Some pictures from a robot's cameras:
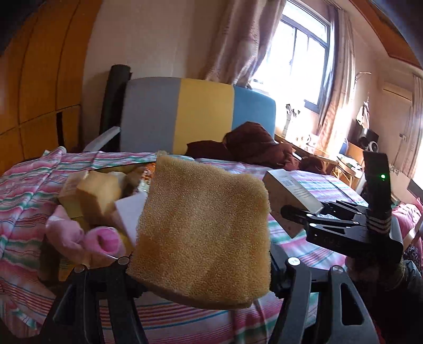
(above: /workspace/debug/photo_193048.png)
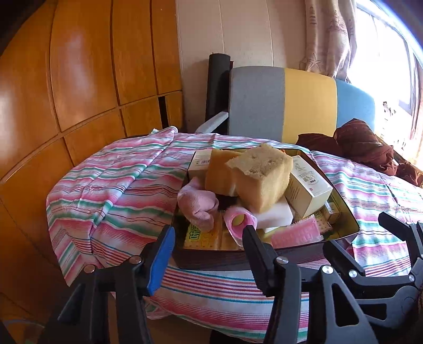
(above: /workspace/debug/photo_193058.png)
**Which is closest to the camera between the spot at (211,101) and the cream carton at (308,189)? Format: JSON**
{"answer": "cream carton at (308,189)"}

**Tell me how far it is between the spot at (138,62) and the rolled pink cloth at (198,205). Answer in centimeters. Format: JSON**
{"answer_cm": 105.6}

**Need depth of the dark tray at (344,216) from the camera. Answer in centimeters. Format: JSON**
{"answer_cm": 19.4}

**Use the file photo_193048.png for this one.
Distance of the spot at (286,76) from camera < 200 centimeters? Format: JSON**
{"answer": true}

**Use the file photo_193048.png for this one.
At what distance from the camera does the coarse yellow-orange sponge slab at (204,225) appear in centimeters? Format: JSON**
{"answer_cm": 7.5}

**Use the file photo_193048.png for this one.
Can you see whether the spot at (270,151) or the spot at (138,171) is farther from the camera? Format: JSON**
{"answer": "spot at (270,151)"}

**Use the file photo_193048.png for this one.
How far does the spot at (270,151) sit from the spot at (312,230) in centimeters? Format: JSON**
{"answer_cm": 48.1}

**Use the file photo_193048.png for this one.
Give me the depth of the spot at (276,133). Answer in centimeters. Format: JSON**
{"answer_cm": 143.8}

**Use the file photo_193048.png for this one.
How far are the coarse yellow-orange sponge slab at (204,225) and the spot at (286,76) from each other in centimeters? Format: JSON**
{"answer_cm": 183.0}

